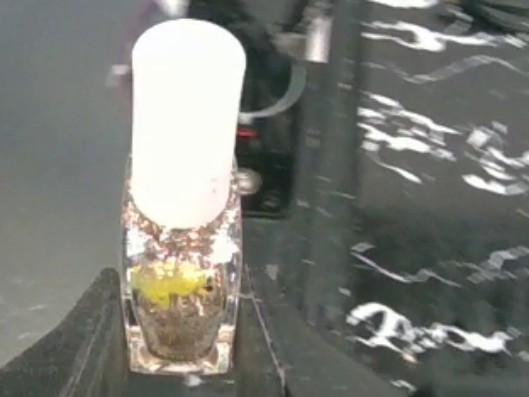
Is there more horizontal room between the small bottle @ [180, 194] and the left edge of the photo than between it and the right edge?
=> no
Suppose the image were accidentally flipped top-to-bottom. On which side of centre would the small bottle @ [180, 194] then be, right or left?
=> left
